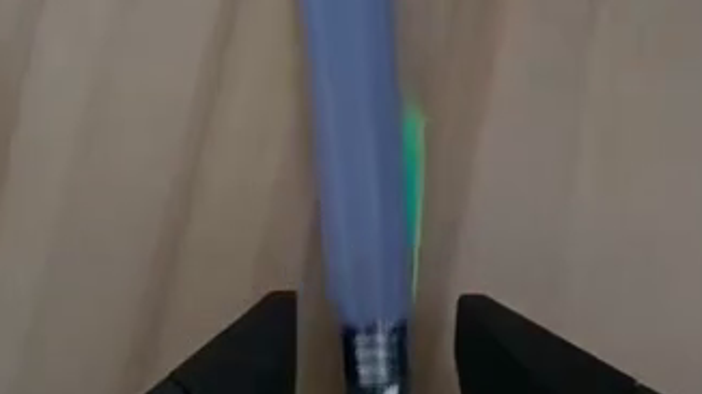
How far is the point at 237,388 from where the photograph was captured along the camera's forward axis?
71mm

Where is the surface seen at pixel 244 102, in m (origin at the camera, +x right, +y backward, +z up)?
(-0.020, -0.129, 0.018)

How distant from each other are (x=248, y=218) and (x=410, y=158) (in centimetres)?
3.1

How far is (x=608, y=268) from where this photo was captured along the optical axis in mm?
127

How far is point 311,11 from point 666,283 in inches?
3.16

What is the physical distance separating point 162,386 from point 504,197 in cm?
7.7

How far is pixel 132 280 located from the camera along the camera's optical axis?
0.396ft

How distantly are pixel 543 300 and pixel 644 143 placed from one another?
0.119 feet

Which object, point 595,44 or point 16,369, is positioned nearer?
point 16,369

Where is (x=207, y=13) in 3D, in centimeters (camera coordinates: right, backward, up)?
(-2.7, -13.2, 3.5)

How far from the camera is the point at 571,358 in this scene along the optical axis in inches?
3.20

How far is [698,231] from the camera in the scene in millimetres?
130

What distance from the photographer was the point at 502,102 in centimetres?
13.3

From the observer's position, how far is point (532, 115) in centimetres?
13.2

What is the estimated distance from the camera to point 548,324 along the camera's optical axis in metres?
0.124

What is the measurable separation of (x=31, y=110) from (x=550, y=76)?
0.319 feet

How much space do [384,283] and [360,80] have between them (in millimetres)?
35

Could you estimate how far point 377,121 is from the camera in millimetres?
118

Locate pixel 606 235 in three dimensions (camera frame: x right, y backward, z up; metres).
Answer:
(0.046, -0.128, -0.007)
